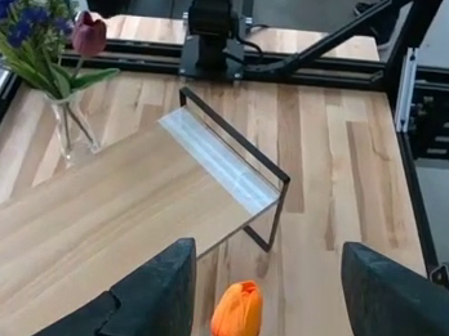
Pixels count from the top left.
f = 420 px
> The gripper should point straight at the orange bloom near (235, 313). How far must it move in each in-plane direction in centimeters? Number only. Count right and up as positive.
[-1.2, -11.1]
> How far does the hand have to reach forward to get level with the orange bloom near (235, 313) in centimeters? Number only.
12.9
